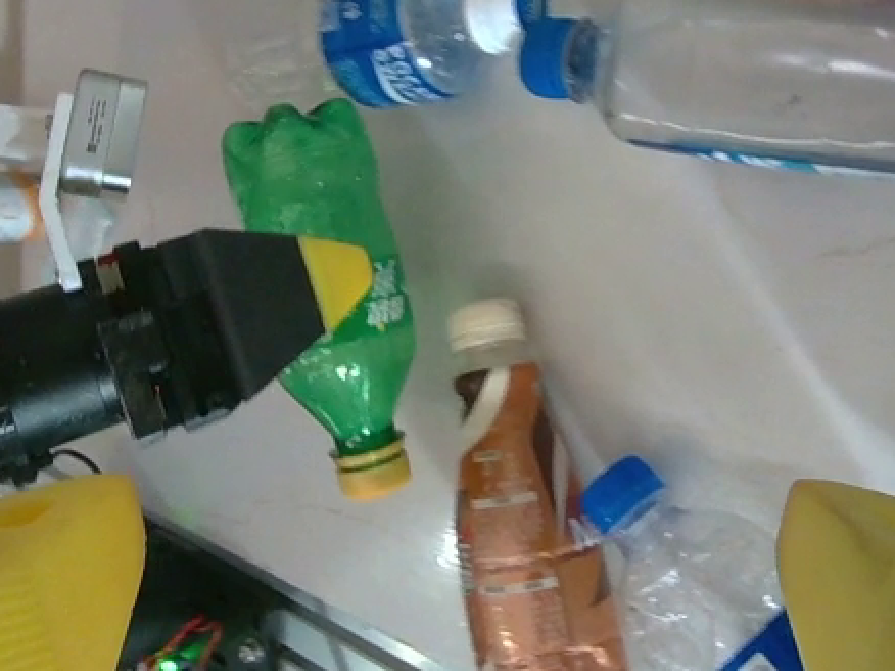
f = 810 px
If a robot misplaced the brown bottle at column 542, row 612 onto the green plastic bottle at column 301, row 168's location, which direction in the image fixes it, left or right?
right
Seen from the reverse side of a transparent slide of this photo, which side of the green plastic bottle at column 301, row 168 is the blue cap at column 624, row 494 on: left or right?
left
